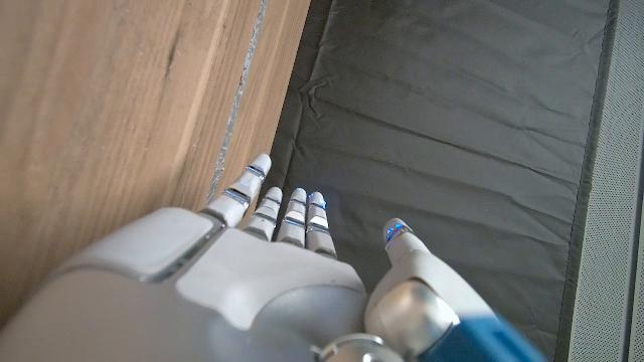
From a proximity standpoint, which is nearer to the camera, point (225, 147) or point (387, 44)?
point (225, 147)

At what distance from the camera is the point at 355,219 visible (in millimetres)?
535

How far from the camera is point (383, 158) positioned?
1.816 feet

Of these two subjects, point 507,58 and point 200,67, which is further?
point 507,58

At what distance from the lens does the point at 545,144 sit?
1.956 feet

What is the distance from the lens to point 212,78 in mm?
205

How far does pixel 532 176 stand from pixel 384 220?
0.413 m

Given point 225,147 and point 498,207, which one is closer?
point 225,147

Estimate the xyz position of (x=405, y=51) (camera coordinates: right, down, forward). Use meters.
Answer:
(0.203, -0.326, 0.578)

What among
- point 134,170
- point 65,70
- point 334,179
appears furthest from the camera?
point 334,179

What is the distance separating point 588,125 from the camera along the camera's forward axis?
24.05 inches

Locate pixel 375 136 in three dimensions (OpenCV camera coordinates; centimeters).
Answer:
(12.4, -12.1, 55.6)

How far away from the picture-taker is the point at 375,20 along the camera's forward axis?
0.576m

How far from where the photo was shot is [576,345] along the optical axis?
55.8 centimetres

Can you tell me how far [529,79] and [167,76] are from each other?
2.690ft

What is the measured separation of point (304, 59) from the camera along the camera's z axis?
0.553 m

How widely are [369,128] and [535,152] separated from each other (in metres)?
0.448

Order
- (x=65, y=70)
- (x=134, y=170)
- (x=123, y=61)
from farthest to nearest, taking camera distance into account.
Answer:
1. (x=134, y=170)
2. (x=123, y=61)
3. (x=65, y=70)

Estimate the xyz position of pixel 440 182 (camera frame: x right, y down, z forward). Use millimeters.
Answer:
(286, -15, 562)

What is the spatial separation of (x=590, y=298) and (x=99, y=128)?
0.946 metres

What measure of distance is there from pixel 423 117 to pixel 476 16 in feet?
0.990

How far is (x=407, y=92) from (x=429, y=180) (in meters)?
0.214

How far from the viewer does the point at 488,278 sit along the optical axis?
1.824ft
